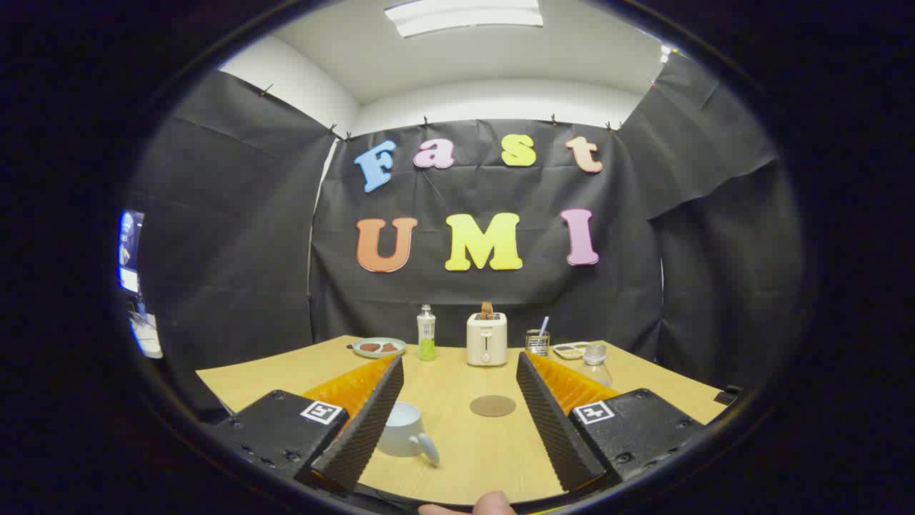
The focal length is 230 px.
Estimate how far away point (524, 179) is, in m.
1.040
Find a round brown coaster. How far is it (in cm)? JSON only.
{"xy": [492, 405], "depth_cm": 39.1}
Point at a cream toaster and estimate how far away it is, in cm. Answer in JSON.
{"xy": [486, 339], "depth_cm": 65.9}
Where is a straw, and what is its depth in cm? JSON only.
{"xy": [545, 325], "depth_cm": 77.6}
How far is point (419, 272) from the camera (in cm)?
101.8
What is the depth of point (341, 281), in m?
1.025
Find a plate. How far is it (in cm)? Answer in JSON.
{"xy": [379, 347], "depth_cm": 73.5}
